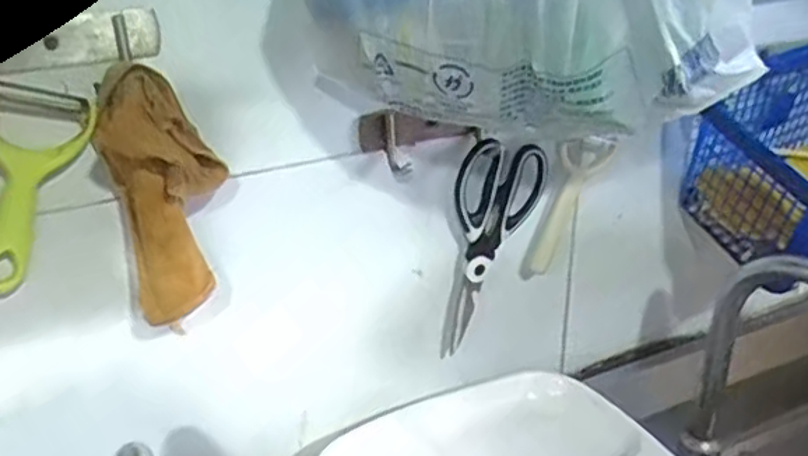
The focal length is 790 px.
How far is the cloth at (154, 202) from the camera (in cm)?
51.6
